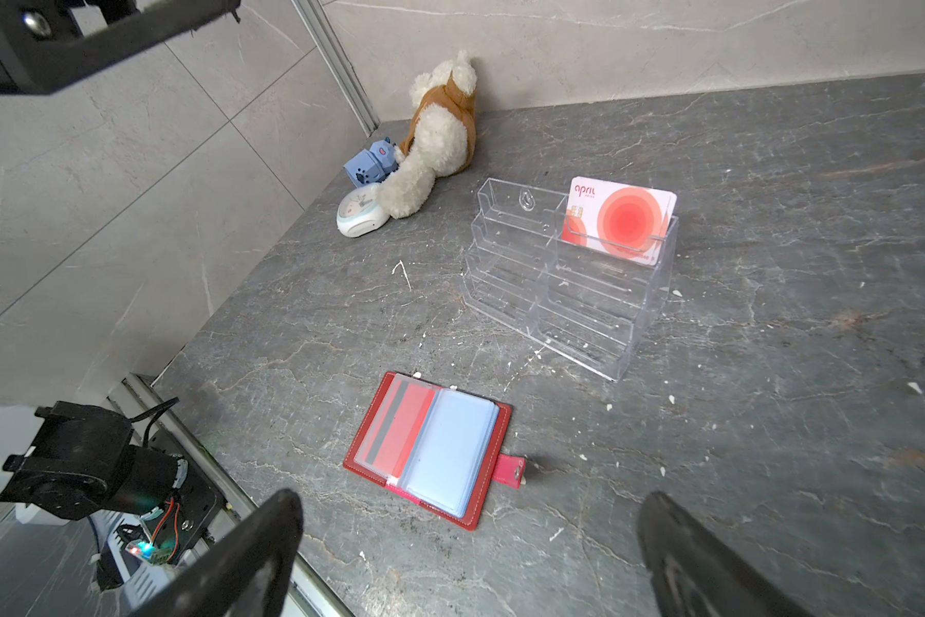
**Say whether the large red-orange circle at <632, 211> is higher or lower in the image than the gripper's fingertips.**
Higher

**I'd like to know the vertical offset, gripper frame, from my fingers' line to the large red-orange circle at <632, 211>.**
Up by 26 millimeters

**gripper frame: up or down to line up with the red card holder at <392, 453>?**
Down

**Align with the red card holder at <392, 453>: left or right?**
Left

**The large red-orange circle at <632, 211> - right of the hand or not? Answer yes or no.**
Yes

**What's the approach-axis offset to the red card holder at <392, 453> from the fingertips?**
Roughly 188 millimeters

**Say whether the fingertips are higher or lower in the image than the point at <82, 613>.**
Higher

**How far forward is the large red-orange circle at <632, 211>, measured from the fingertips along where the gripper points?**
Roughly 228 millimeters

